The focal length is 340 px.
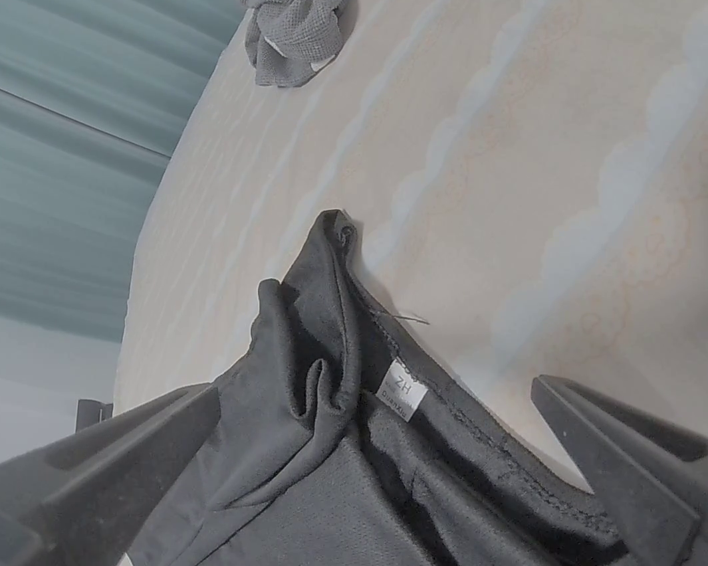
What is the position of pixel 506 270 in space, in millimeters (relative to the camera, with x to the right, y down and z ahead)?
(52, -3, 112)

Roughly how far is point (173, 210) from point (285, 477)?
69.6cm

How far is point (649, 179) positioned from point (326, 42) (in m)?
0.25

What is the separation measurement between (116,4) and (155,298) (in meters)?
1.20

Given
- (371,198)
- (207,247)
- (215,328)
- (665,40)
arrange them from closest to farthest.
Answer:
(665,40) → (371,198) → (215,328) → (207,247)

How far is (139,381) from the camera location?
0.60 metres

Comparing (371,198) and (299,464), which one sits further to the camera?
(371,198)

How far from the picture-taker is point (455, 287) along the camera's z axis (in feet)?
0.42

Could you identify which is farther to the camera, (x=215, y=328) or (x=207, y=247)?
(x=207, y=247)

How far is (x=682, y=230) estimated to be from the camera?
0.07 m

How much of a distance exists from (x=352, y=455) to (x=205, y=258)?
1.074ft

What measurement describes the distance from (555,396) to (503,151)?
8.8 centimetres

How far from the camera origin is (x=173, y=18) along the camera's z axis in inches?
39.09

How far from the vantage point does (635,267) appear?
80 millimetres

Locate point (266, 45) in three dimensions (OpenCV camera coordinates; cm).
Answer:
(-9.2, -23.8, 29.3)

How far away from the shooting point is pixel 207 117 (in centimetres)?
69.9

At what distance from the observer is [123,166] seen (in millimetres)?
1379

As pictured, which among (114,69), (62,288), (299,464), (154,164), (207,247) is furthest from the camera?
(62,288)

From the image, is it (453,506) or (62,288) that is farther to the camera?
(62,288)

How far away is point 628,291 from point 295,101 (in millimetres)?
295

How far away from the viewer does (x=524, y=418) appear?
0.10 metres

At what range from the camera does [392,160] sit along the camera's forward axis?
16.7cm

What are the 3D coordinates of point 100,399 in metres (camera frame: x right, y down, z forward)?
(-1.676, 0.839, 1.994)
